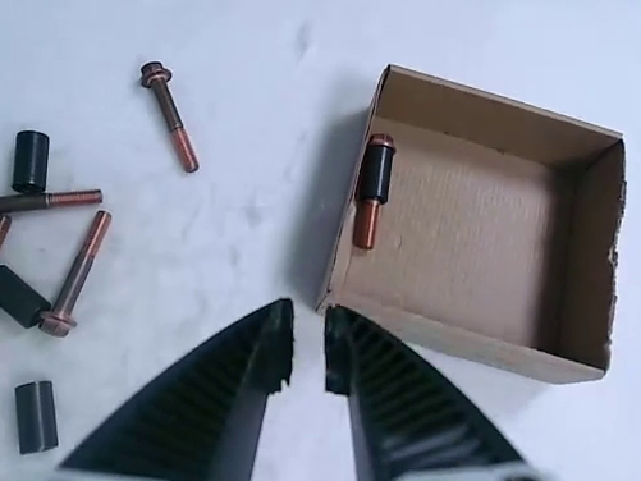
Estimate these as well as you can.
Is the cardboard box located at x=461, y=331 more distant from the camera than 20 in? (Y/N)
N
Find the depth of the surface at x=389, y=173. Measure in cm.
35.1 cm
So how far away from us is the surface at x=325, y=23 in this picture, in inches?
15.6 in
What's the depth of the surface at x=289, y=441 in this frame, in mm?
317 mm
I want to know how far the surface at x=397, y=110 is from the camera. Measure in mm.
367 mm
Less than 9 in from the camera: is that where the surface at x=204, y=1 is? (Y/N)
N
